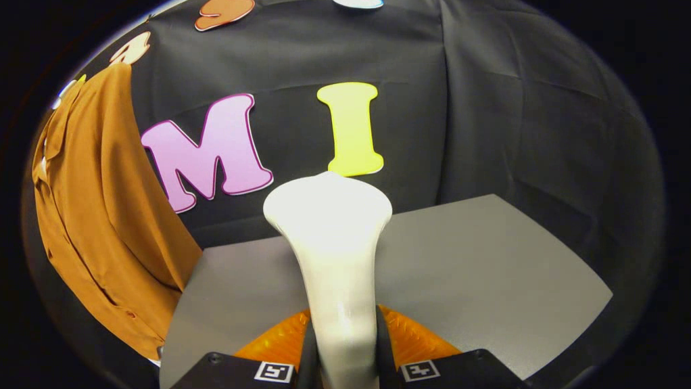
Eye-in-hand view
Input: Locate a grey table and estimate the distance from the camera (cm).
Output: x=485, y=270, 19.4 centimeters
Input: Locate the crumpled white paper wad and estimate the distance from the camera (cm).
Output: Crumpled white paper wad not found
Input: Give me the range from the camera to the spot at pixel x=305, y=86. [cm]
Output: 54.9 centimeters
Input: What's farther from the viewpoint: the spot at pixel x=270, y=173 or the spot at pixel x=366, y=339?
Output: The spot at pixel x=270, y=173
